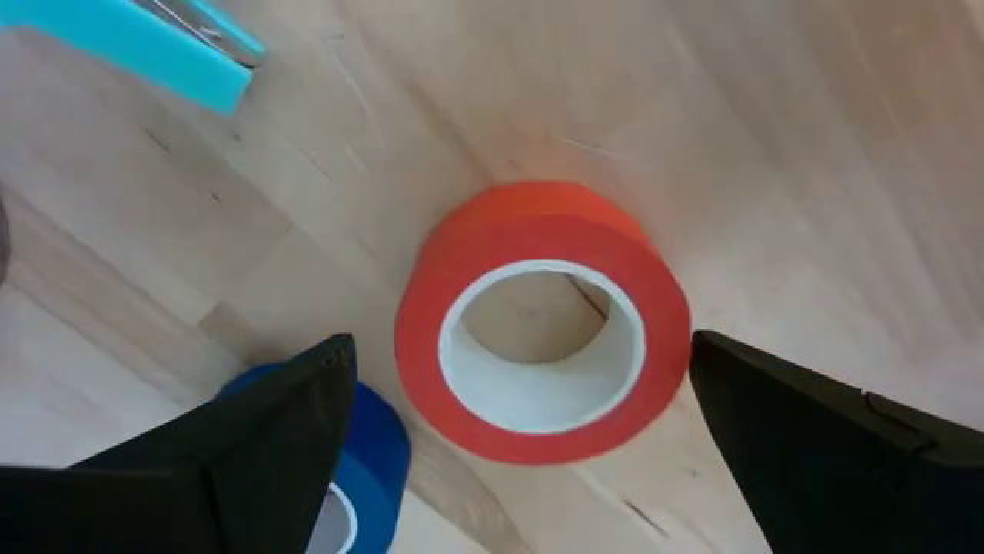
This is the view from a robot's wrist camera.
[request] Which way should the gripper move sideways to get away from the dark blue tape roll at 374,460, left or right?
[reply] Right.
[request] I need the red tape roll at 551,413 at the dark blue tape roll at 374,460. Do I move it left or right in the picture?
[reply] Left.
